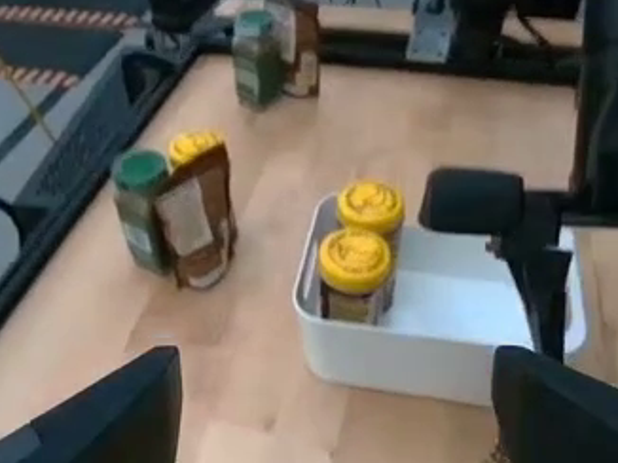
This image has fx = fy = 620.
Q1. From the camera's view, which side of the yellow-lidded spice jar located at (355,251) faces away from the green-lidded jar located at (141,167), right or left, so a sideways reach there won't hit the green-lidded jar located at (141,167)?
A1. right

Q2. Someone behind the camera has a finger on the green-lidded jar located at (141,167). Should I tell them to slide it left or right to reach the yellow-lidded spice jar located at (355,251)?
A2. right

